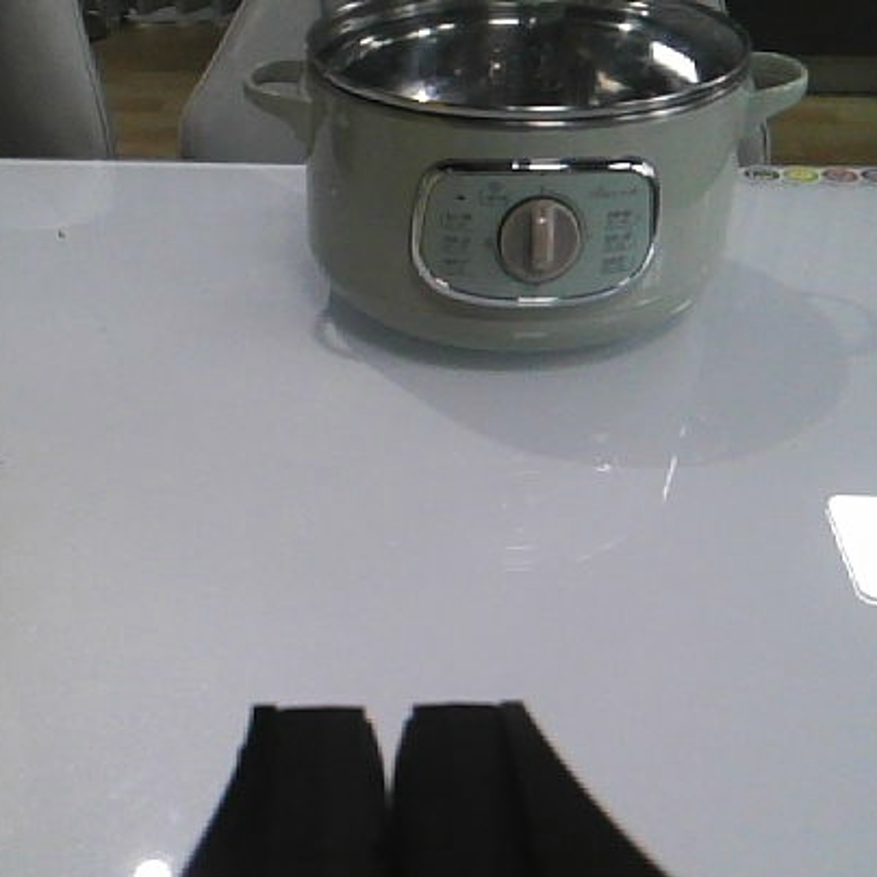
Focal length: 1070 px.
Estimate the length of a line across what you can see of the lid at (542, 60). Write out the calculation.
True size ≈ 23.0 cm
Endpoints: (311, 60), (747, 60)
Size in the image = 747 − 311 = 436 px
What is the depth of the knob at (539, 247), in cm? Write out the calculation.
True size ≈ 3.9 cm
Endpoints: (539, 198), (539, 281)
Size in the image = 281 − 198 = 83 px
Distance = focal length × true size / size in the image = 1070 × 3.9 / 83 = 50.3 cm
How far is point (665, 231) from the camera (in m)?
0.55
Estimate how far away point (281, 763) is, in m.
0.10
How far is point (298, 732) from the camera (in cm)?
10.8
